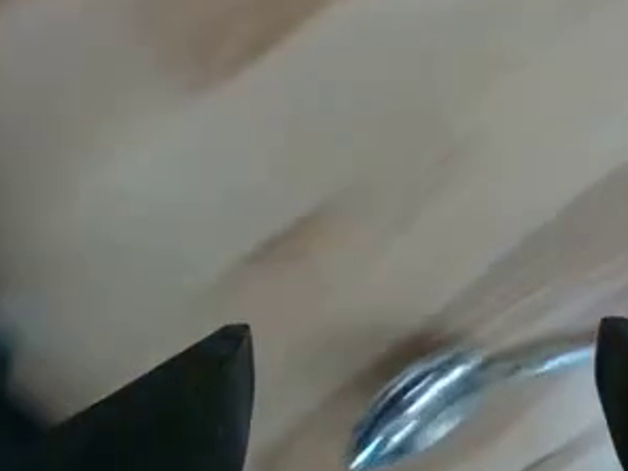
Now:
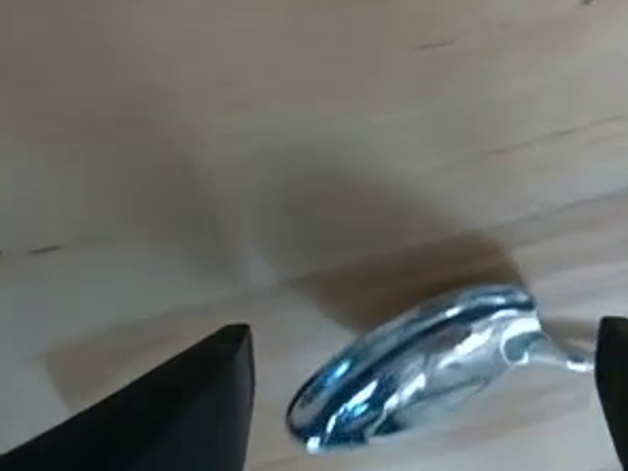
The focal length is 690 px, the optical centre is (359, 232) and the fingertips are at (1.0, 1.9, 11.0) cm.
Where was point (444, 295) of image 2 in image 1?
[407, 370]
